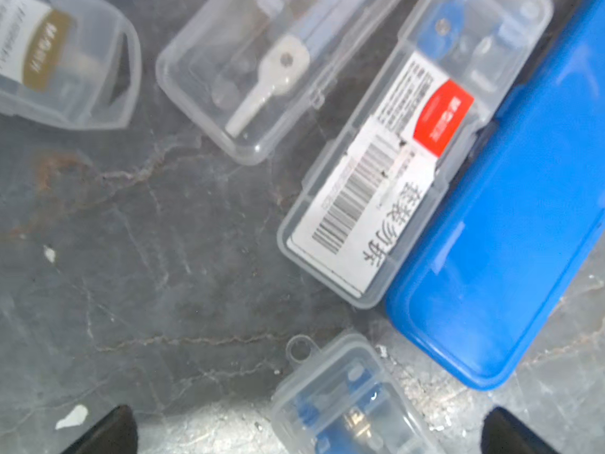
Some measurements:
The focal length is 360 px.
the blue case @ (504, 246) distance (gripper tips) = 8.4 centimeters
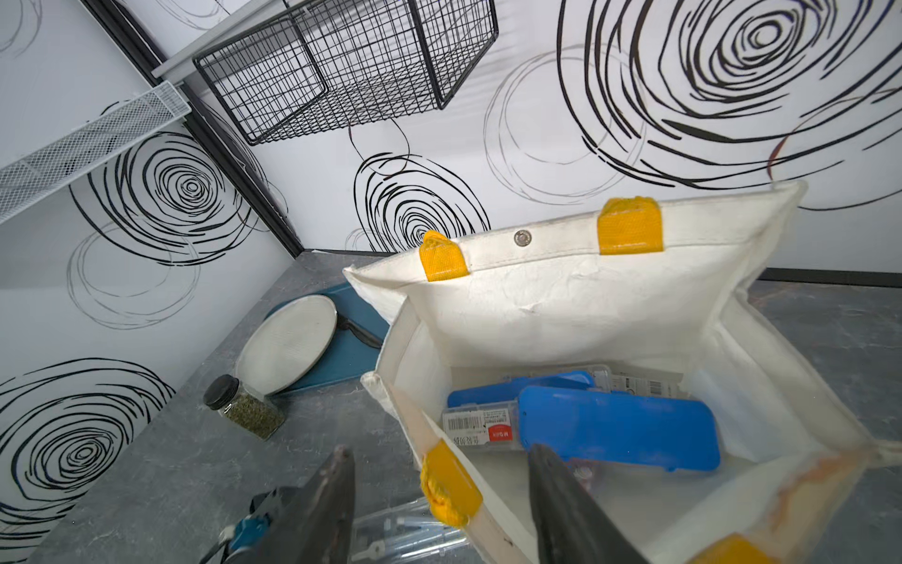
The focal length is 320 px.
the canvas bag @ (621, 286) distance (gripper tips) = 20.7 centimeters
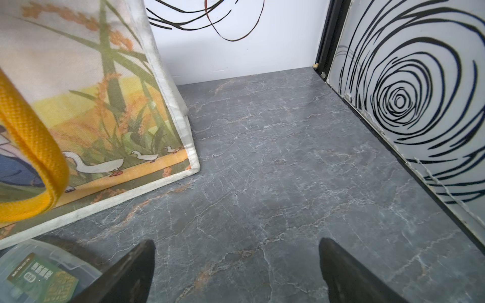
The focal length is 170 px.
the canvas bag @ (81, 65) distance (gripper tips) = 17.1 centimeters
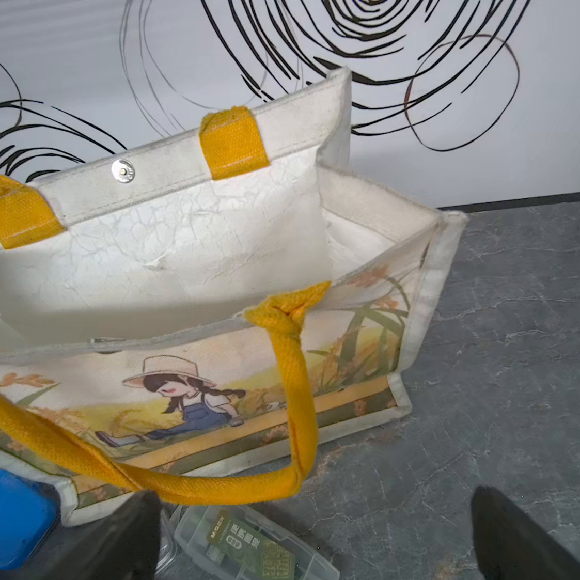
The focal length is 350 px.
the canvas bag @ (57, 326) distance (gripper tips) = 25.0 centimeters
